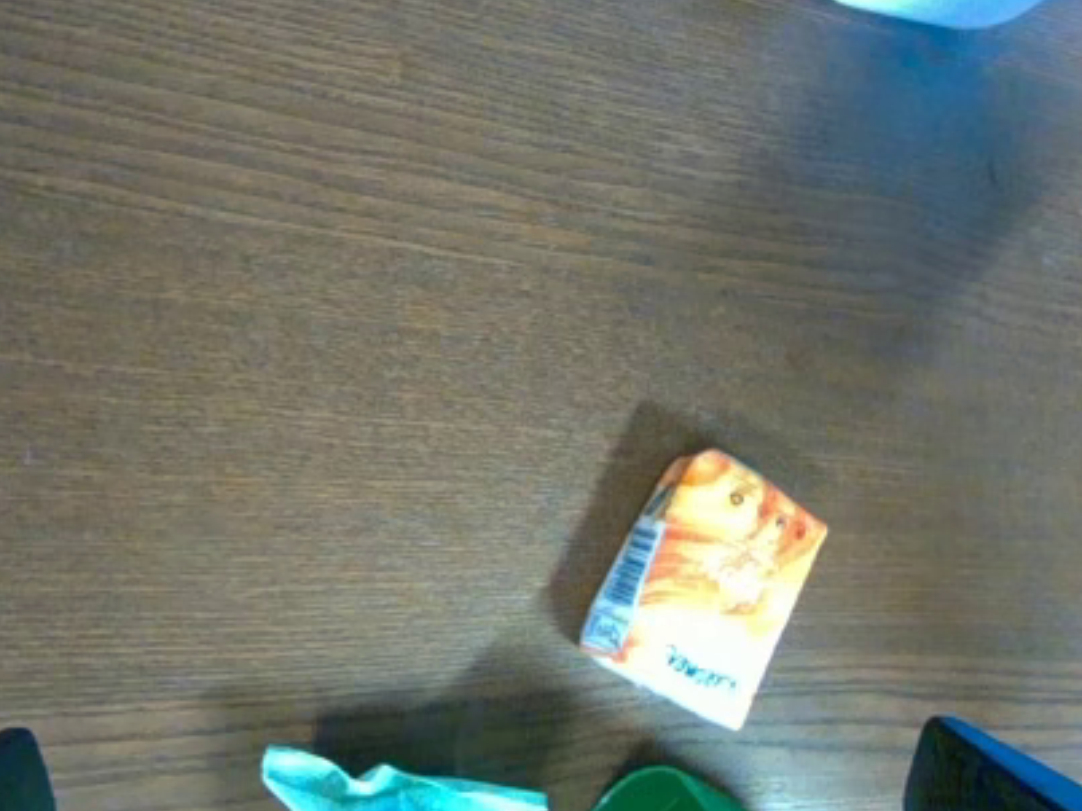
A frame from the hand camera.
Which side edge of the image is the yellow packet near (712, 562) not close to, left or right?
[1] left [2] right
1
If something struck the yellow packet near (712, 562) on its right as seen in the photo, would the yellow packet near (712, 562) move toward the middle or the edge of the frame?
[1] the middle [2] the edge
1
